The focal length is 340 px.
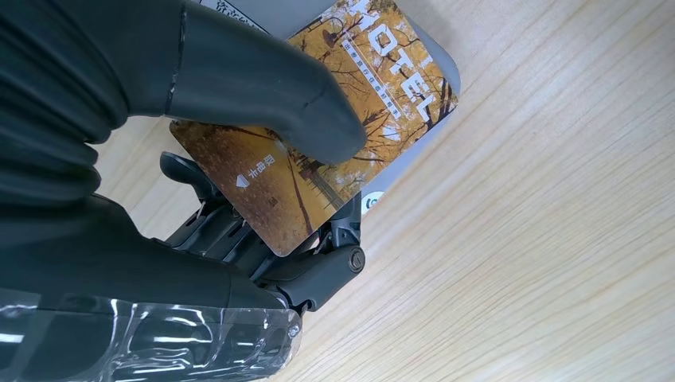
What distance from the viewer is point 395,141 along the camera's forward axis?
0.127 meters

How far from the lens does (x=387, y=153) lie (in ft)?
0.416

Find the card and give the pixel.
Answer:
(382,96)

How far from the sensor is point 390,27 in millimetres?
126

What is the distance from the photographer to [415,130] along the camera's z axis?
4.97 inches

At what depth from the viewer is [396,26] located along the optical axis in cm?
12.6

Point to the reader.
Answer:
(295, 13)

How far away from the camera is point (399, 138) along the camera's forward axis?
0.127 m
